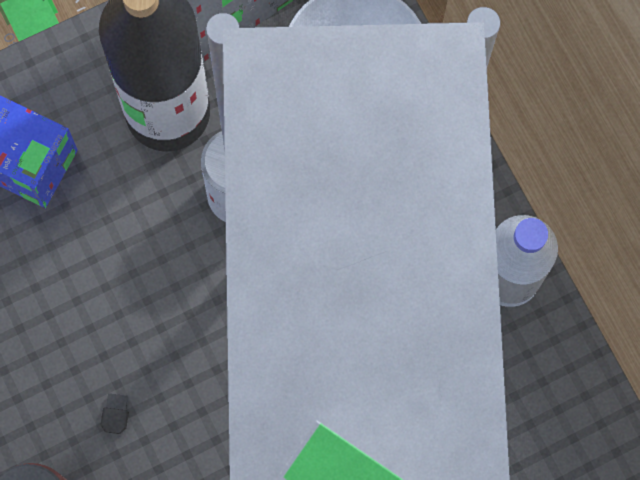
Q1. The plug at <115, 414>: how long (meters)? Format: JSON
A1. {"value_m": 0.04}

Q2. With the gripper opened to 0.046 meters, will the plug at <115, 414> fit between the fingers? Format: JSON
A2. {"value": true}

